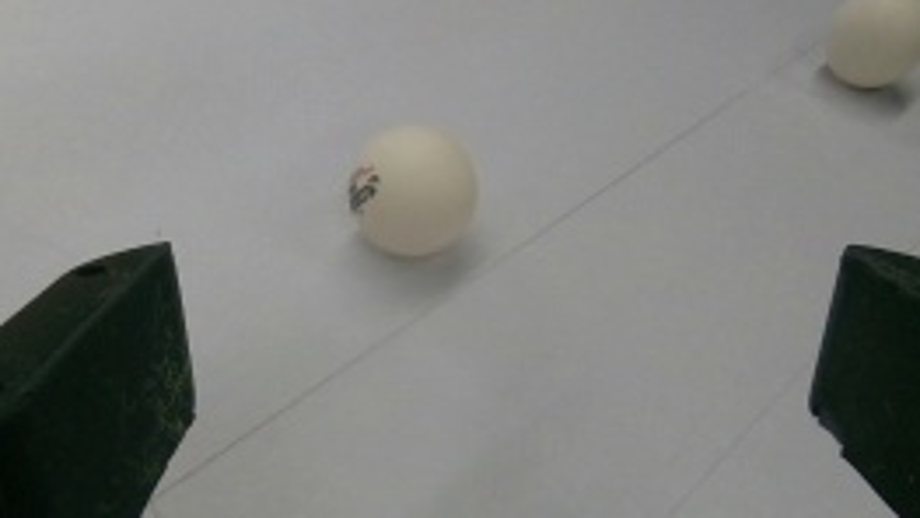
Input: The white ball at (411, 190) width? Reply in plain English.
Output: It's about 3.8 cm across.
